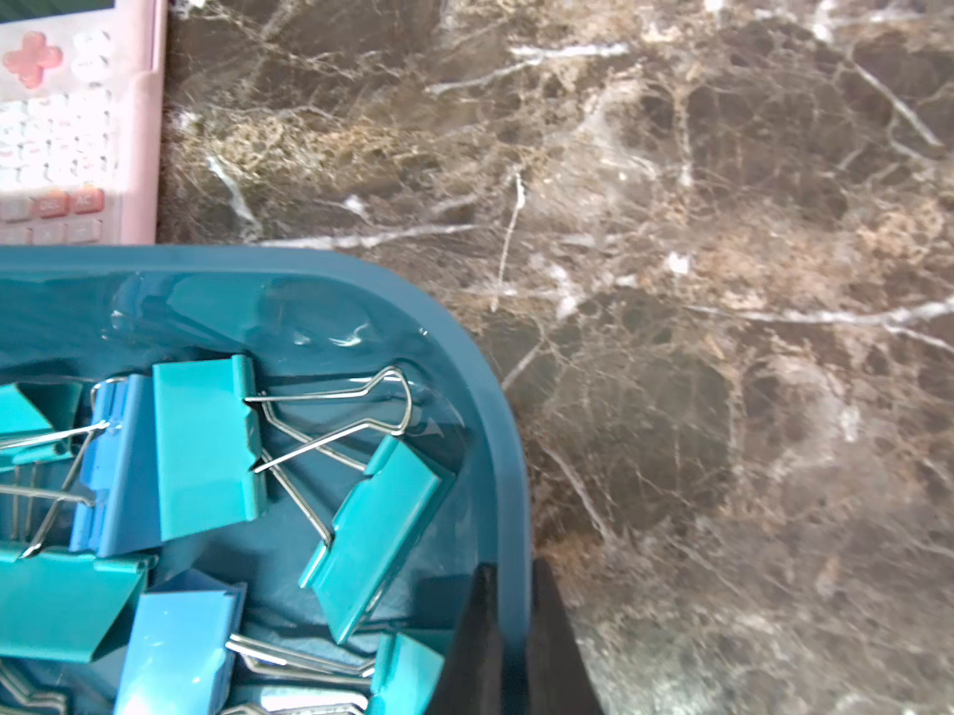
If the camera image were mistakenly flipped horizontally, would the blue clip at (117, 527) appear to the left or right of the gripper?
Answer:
Right
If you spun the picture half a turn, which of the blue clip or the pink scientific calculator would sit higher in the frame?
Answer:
The blue clip
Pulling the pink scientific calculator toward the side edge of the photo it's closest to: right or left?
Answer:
Left
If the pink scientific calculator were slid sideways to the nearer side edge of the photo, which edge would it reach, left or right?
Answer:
Left
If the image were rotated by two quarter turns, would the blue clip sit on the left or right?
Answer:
Right
